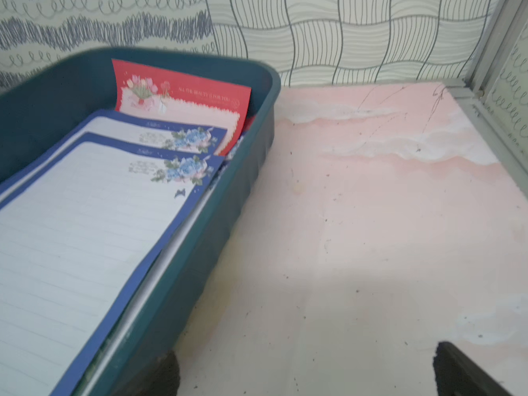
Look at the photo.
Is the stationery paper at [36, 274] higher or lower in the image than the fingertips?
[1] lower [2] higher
2
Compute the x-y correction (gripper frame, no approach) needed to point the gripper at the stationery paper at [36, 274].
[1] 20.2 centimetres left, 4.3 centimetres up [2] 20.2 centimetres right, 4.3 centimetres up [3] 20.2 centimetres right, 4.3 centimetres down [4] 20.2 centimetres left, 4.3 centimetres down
4
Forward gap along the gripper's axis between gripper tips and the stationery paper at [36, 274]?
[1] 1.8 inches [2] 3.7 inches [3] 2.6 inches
2
